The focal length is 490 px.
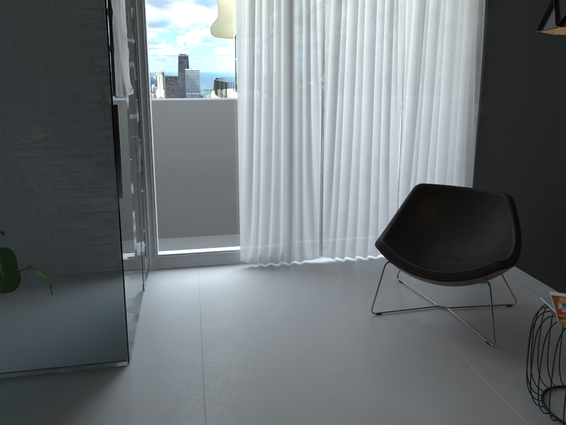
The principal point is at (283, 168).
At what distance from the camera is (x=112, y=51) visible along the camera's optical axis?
2206 mm

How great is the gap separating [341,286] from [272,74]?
5.00 ft

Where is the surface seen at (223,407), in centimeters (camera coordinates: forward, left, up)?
(210, 26, -102)

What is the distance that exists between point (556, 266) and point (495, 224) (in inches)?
17.9

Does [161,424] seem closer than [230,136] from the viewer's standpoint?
Yes

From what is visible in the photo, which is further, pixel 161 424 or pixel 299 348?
pixel 299 348

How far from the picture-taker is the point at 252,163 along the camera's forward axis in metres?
3.47

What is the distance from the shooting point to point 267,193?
11.6ft

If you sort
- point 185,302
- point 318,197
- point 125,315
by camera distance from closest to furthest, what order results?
point 125,315 < point 185,302 < point 318,197

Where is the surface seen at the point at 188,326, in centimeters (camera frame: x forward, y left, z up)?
(278, 54, -89)

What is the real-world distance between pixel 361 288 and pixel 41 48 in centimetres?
235

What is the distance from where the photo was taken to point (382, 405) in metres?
2.12

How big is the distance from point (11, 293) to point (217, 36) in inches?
80.8

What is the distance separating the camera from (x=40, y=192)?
2.18 m

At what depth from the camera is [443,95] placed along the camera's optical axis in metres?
3.69

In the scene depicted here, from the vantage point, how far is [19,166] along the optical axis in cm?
215

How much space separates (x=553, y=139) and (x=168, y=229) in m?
2.64

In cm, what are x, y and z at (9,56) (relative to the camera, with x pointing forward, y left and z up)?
(206, 115, 47)

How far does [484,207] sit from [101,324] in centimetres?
232

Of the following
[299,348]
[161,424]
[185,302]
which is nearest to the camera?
[161,424]

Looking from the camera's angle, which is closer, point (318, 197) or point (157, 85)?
point (157, 85)

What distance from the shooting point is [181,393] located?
7.19 ft

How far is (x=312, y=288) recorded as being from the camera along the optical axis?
3273 mm
